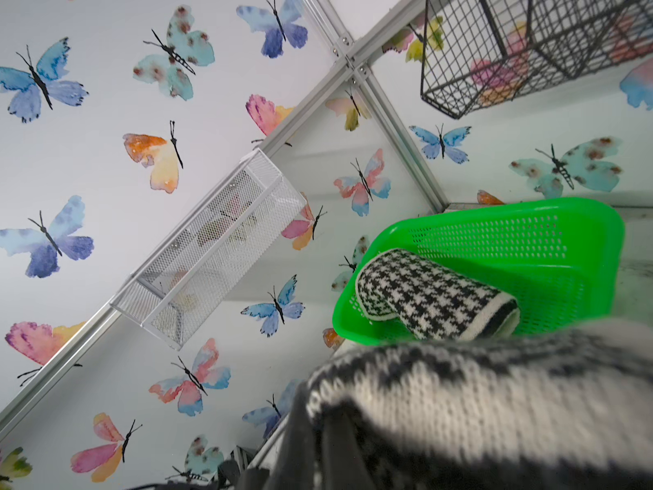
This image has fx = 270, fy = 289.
Am I right that the point at [567, 234] is closer to the camera than the point at [594, 288], or not? Write 1 for yes and 0 for no.
0
Quick one: depth of the point at [592, 147]? No need to be exact.
around 42 centimetres
Which of the point at [75, 228] and the point at [311, 320] is at the front, depth-wise?
the point at [75, 228]
Can you tell how far the point at [69, 306] is from the camera? No need to be exact.
around 45 centimetres
Guess how far the point at [452, 55] is from the lens. No need to be exact.
around 44 centimetres
